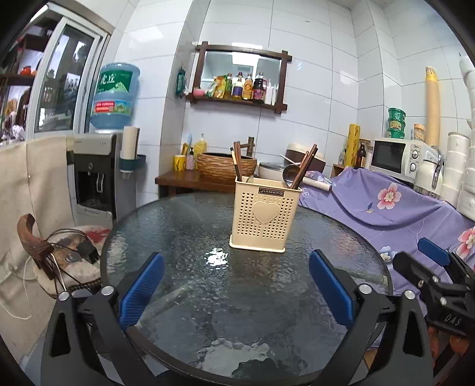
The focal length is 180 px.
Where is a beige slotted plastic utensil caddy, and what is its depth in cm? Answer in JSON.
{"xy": [264, 205], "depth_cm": 37.7}
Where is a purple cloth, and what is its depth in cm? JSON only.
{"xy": [378, 207], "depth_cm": 76.2}
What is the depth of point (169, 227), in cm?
46.4
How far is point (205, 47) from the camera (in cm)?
108.3
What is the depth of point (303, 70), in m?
1.175
